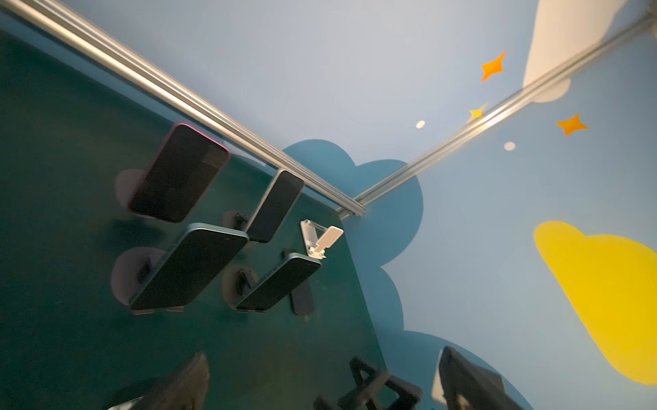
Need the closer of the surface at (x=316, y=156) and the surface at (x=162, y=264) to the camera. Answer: It's the surface at (x=162, y=264).
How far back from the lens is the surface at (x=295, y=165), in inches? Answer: Close to 24.1 inches.
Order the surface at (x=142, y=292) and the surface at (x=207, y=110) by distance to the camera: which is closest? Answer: Should be the surface at (x=142, y=292).
